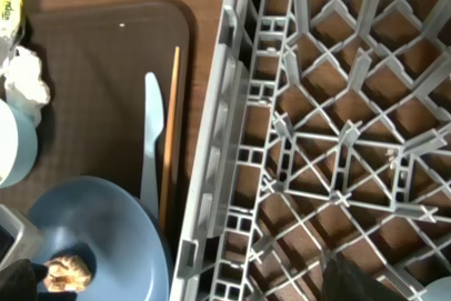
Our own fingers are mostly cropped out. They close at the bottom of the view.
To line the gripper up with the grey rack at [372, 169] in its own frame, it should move 17 cm right and 7 cm down.
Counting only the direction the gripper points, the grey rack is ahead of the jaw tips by 21 cm.
